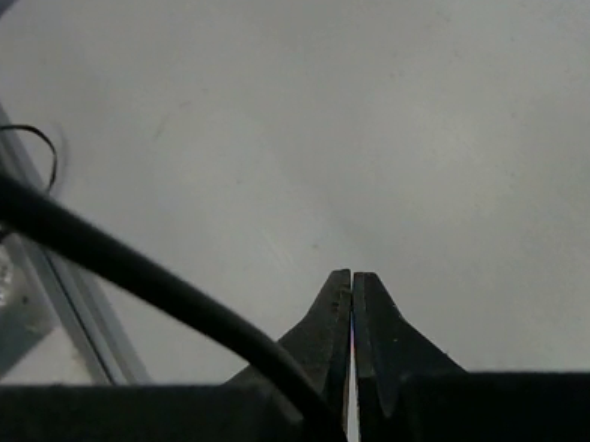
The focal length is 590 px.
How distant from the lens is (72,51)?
0.580 meters

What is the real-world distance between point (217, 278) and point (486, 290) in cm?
20.0

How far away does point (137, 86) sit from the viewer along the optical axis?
535 millimetres

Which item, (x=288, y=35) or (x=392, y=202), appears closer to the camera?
(x=392, y=202)

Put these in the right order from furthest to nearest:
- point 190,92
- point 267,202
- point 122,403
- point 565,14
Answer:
point 190,92 → point 267,202 → point 565,14 → point 122,403

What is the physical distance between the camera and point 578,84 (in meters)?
0.371

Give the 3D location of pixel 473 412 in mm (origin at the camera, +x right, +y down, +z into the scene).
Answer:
(10, 11, 33)

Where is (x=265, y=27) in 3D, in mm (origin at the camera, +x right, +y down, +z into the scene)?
(-24, -161, 490)

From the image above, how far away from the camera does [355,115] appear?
437mm

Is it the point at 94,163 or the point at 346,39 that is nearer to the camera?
the point at 346,39

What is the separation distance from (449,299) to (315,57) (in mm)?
216

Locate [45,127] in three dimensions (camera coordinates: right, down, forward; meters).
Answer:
(-0.231, -0.088, 0.572)

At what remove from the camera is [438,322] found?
379mm

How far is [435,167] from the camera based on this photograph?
1.319 feet

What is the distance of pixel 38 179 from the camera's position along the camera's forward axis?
1.836 ft

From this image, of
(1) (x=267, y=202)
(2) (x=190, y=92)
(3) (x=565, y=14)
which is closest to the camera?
(3) (x=565, y=14)

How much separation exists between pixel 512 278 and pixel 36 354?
37.9 cm

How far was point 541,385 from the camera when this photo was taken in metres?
0.034

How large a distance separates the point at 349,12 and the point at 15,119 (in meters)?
0.344

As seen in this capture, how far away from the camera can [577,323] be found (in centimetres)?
34.3

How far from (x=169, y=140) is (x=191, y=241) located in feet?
0.304

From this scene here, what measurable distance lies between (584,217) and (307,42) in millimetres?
250

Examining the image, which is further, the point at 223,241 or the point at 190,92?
the point at 190,92
